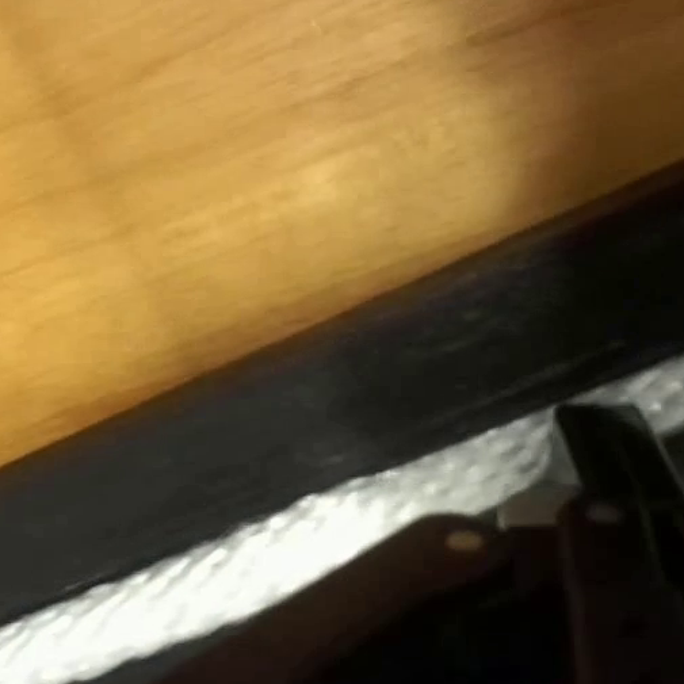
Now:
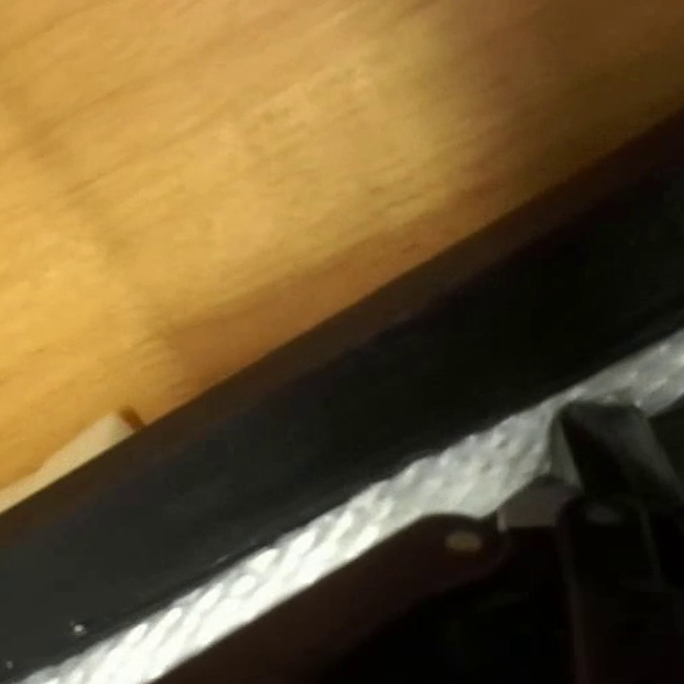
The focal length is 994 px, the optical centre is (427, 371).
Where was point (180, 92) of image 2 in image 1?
[104, 202]
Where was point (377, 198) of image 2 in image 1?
[273, 314]
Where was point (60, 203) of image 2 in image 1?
out of view
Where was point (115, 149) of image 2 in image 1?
[42, 244]
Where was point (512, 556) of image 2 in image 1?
on the gripper
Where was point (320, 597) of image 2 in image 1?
on the gripper
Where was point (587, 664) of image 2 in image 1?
on the gripper
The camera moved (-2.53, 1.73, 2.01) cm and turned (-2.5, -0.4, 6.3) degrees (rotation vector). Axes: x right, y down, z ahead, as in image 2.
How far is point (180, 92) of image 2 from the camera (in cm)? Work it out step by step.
In image 1: (104, 202)
Lens distortion: small
Without the rotation = (104, 202) rotated by (2.5, 0.4, -6.3) degrees = (90, 194)
Parallax in y = 194 - 92 = 102 px
Pixels from centre = 194 - 371 = -177 px
Depth = (focal length * move down - pixels from centre * move ahead) / parallax = (994 * 1.73 - (-177) * 2.01) / 102 = (1719.62 - (-355.77)) / 102 = 2075.39 / 102 = 20.3 cm
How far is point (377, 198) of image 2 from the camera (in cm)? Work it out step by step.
In image 1: (273, 314)
Lens distortion: small
Without the rotation = (273, 314) rotated by (2.5, 0.4, -6.3) degrees = (272, 287)
Parallax in x = 272 - 377 = -105 px
Pixels from centre = 272 - 427 = -155 px
Depth = (focal length * move right - pixels from centre * move ahead) / parallax = (994 * (-2.53) - (-155) * 2.01) / (-105) = (-2514.82 - (-311.55)) / (-105) = -2203.27 / (-105) = 21.0 cm
